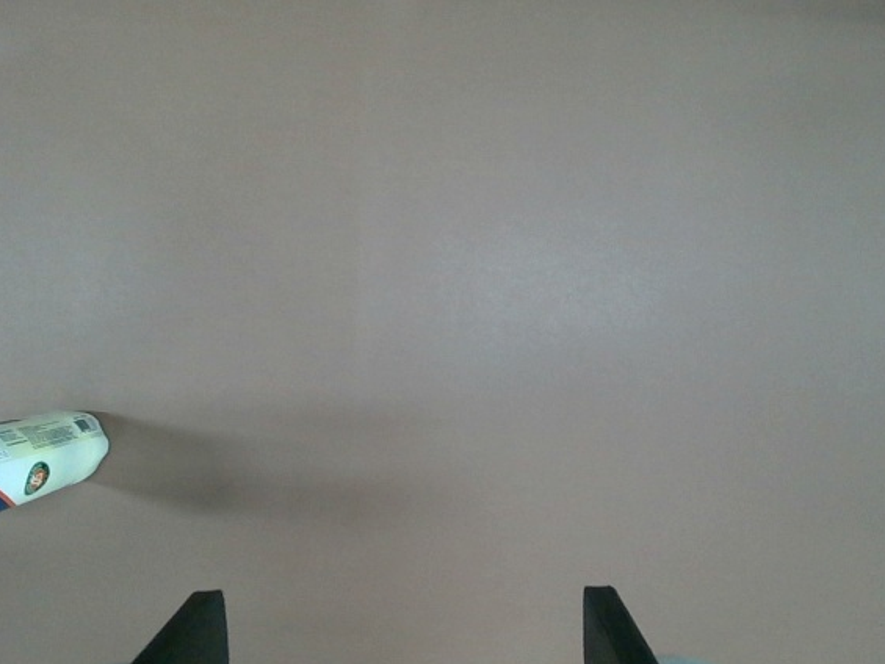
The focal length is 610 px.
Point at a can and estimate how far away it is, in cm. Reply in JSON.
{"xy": [0, 465], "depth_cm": 45.5}
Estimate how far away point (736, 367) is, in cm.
61.5
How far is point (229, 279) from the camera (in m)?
0.610
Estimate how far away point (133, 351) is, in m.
0.617
